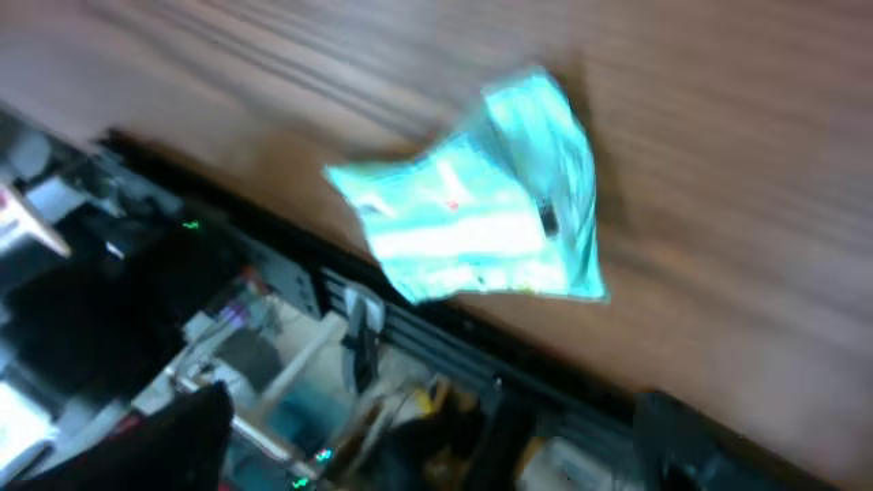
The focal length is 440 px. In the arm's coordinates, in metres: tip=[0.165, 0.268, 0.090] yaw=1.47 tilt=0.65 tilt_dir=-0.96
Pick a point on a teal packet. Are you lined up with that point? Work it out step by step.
Teal packet: pixel (478, 212)
Going straight down, the gripper lands at: (553, 200)
Error right in the image: about -0.024 m
Error up in the image: about -0.014 m
Image right, in the arm's axes = (cos(yaw), sin(yaw)) = (cos(1.47), sin(1.47)) = (0.101, 0.995)
Image up, in the arm's axes = (-sin(yaw), cos(yaw)) = (-0.995, 0.101)
Move = error right * image right + error up * image up = -0.024 * (0.101, 0.995) + (-0.014) * (-0.995, 0.101) = (0.012, -0.025) m
New position = tip + move = (0.165, 0.268) + (0.012, -0.025) = (0.177, 0.243) m
Distance to move = sqrt(0.012^2 + (-0.025)^2) = 0.028 m
Lined up (within 0.02 m)? 0.028 >= 0.02, so no
